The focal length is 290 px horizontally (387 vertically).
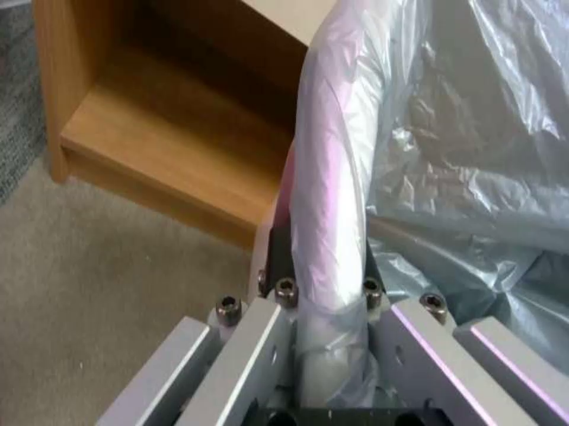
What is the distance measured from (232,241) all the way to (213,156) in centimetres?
10.5

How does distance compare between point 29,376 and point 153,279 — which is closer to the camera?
point 29,376

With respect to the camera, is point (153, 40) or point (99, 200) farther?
point (153, 40)

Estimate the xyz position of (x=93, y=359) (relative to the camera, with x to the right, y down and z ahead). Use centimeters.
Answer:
(-21.5, 12.4, 32.3)

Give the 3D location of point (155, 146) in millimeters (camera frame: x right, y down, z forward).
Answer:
(-182, -71, 407)

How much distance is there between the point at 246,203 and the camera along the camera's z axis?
0.441 m

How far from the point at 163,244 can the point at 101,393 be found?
0.522 feet

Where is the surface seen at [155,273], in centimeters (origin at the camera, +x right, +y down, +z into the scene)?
(-17.8, 6.2, 39.7)

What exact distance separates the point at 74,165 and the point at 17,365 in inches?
7.55

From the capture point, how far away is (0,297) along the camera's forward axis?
30.9 centimetres

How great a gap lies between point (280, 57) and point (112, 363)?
1.630 feet

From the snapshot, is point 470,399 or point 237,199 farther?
point 237,199

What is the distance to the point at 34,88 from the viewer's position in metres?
0.437

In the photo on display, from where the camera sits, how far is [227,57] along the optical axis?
1.955 feet

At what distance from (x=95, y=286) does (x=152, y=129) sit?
0.576 ft

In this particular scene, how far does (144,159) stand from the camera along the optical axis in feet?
1.276

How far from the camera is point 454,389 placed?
64mm

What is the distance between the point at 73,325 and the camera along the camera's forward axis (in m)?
0.327

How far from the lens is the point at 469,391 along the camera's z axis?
0.202 ft

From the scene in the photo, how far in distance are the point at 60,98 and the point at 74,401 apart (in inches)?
9.87

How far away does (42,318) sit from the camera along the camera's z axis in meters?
0.318

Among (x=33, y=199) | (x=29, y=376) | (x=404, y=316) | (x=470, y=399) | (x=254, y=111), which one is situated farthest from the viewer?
(x=254, y=111)

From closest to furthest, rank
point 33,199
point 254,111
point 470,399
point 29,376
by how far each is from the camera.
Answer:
point 470,399 → point 29,376 → point 33,199 → point 254,111
